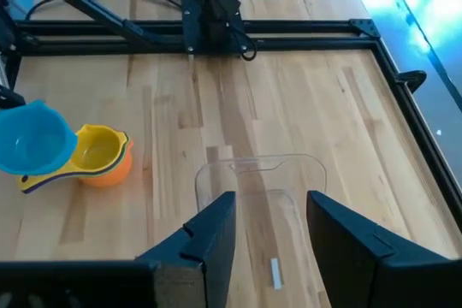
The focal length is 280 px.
Input: If a grasp were aimed at the exact centre of this view, on which side of the yellow cup at x=99, y=163 would the gripper close, right or left?
A) left B) right
Output: B) right
Input: In a camera frame with z pointing forward, is the z-offset from the yellow cup at x=99, y=163 to the teal measuring cup at x=23, y=140 positive or negative?
A) negative B) positive
Output: A) negative
